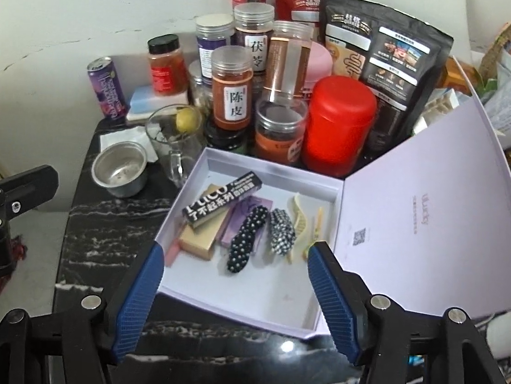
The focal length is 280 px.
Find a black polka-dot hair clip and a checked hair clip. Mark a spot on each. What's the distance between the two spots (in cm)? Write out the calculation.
Black polka-dot hair clip: at (247, 238), depth ≈ 36.1 cm
Checked hair clip: at (282, 231), depth ≈ 34.8 cm
Gap in the image plane ≈ 4.4 cm
Depth gap = 36.1 − 34.8 = 1.3 cm
Distance = √(gap in the image plane² + depth gap²) = √(4.4² + 1.3²) = 4.6 cm
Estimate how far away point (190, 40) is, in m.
0.50
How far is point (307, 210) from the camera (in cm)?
42.4
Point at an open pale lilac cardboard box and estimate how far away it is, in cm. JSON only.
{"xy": [278, 304], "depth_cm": 33.5}
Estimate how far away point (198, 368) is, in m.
0.29
